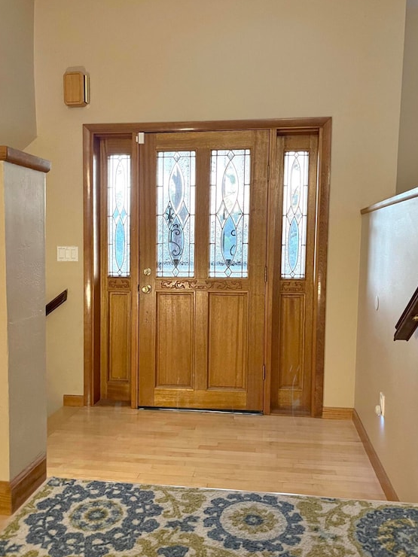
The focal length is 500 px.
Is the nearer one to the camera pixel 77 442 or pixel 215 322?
pixel 77 442

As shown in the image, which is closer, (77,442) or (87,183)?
(77,442)

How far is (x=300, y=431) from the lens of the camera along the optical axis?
11.1 ft

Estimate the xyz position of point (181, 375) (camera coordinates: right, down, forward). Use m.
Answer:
(-0.21, 0.75, 3.81)

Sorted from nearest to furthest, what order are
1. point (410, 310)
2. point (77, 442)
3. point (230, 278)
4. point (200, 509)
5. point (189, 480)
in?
point (200, 509) < point (410, 310) < point (189, 480) < point (77, 442) < point (230, 278)

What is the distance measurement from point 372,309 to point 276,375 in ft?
3.45

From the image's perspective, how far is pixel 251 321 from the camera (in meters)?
3.71

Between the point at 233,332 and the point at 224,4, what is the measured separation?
91.9 inches

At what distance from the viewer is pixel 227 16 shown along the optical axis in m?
3.57

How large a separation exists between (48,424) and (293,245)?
217cm

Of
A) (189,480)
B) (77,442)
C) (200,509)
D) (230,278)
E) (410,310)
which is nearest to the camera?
(200,509)

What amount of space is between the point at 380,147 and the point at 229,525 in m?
2.86

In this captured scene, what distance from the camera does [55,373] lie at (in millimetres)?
3879

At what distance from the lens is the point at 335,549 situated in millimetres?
1300

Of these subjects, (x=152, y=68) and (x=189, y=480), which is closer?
(x=189, y=480)

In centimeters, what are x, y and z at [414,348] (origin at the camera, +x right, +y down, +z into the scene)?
(86, 30, 208)

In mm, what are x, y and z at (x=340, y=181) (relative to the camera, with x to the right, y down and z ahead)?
(923, -686, 3540)

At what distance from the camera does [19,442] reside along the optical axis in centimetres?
192

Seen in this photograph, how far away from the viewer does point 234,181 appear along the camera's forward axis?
3.69 metres

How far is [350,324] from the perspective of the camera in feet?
11.8

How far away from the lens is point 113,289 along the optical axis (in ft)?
12.9

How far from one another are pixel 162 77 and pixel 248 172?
0.92 m

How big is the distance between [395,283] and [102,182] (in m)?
2.36
